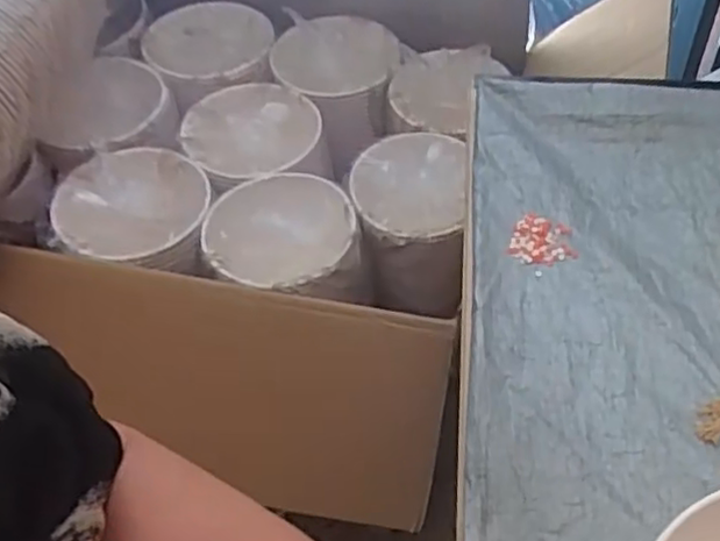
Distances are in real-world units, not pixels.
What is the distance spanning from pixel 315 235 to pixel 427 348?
193 millimetres

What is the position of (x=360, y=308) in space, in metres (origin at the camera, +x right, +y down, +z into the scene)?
(0.005, 0.040, 0.769)

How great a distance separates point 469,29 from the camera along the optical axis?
4.027ft

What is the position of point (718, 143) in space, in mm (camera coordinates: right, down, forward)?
(307, -111, 596)

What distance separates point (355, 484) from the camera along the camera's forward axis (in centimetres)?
84.8

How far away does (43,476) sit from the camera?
0.324 metres

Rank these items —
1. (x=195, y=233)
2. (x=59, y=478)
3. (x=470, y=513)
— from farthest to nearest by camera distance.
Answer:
(x=195, y=233), (x=470, y=513), (x=59, y=478)

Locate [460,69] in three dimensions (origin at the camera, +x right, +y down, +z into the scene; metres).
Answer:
(0.126, -0.241, 0.913)

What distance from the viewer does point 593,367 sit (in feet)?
1.617

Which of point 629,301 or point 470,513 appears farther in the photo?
point 629,301

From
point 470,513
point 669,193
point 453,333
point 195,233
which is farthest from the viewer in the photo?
point 195,233

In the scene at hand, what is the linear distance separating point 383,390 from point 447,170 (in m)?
0.266

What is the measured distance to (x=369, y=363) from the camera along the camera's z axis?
798 mm

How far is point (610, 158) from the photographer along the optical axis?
0.613 m

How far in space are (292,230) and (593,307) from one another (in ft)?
1.394

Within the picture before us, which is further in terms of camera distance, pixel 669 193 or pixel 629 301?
pixel 669 193

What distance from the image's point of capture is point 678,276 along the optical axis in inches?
20.92

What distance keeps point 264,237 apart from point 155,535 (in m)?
0.556

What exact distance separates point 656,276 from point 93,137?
65.6 cm

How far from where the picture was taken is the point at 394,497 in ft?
2.733

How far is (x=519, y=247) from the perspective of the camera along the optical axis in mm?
557

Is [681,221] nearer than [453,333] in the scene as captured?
Yes

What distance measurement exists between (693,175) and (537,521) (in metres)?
0.335
